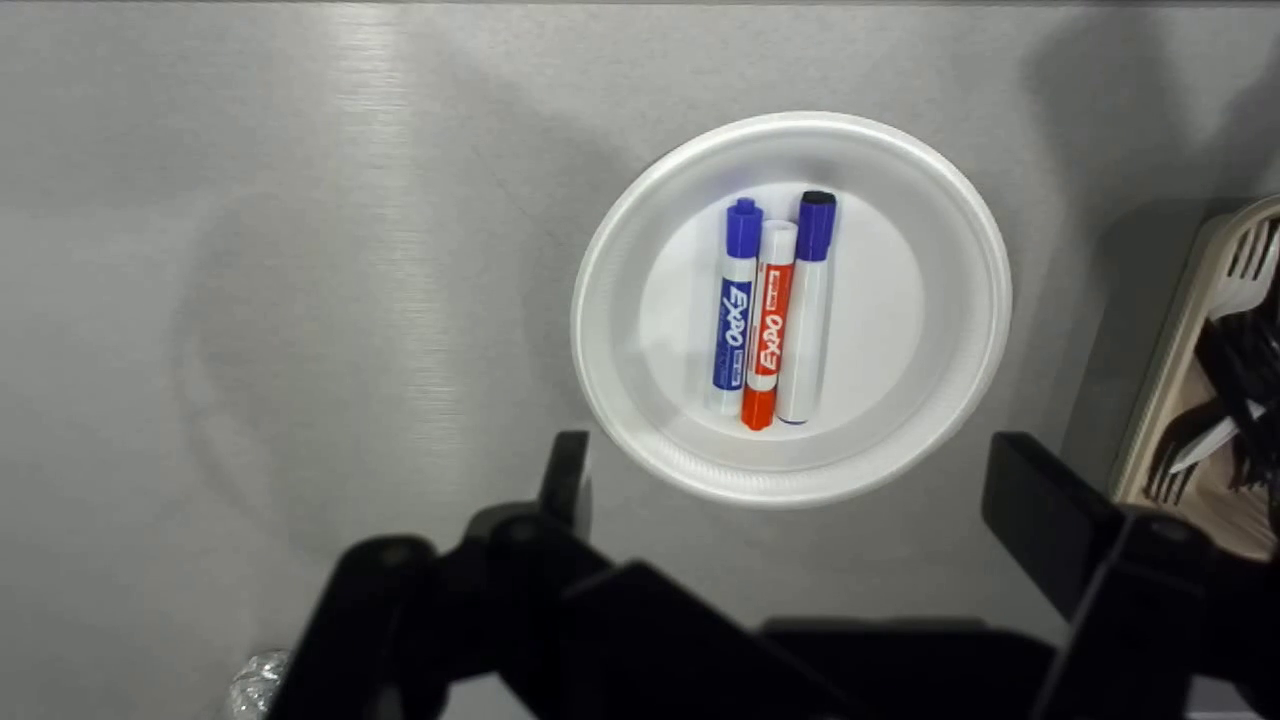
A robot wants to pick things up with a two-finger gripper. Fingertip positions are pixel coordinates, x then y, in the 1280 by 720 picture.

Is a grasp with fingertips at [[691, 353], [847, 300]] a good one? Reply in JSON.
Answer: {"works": true}

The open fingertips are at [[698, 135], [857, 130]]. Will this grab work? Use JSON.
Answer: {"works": false, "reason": "too_narrow"}

